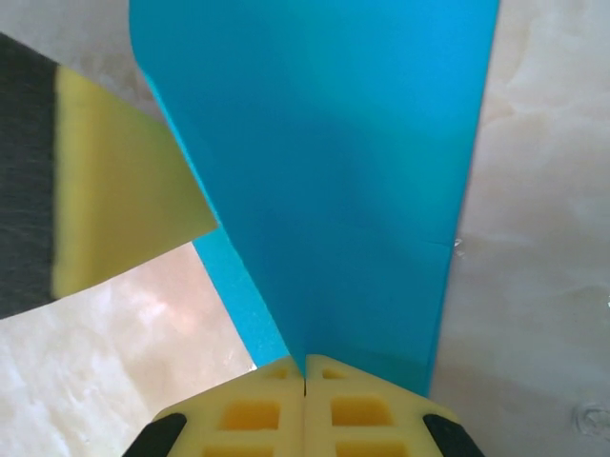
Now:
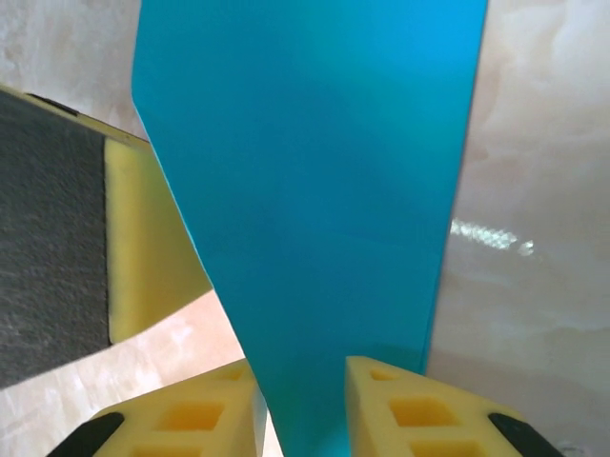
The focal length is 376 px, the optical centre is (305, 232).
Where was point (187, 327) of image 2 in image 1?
[158, 305]
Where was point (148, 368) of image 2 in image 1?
[108, 354]
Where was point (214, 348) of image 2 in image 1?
[192, 329]
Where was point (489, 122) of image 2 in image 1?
[515, 81]
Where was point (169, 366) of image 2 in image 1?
[133, 350]
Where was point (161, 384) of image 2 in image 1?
[123, 371]
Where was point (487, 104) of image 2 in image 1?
[513, 63]
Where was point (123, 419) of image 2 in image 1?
on the gripper
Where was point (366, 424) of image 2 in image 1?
on the gripper
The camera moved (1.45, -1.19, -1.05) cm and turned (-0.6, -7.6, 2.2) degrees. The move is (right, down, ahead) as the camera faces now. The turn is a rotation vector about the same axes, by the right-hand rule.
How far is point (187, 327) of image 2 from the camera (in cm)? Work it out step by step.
In image 1: (158, 305)
Lens distortion: small
Without the rotation = (158, 305) rotated by (0.6, 7.6, -2.2) degrees = (216, 302)
Disparity in x = 216 − 187 = 29 px
Pixels from centre = 216 − 305 = -89 px
Depth = (focal length × move right − pixels from centre × move ahead) / disparity = (376 × 1.45 − (-89) × (-1.05)) / 29 = (545.2 − 93.45) / 29 = 451.75 / 29 = 15.6 cm
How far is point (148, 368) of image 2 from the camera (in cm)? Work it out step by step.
In image 1: (108, 354)
Lens distortion: small
Without the rotation = (108, 354) rotated by (0.6, 7.6, -2.2) degrees = (173, 349)
Disparity in x = 173 − 148 = 25 px
Pixels from centre = 173 − 305 = -132 px
Depth = (focal length × move right − pixels from centre × move ahead) / disparity = (376 × 1.45 − (-132) × (-1.05)) / 25 = (545.2 − 138.6) / 25 = 406.6 / 25 = 16.3 cm
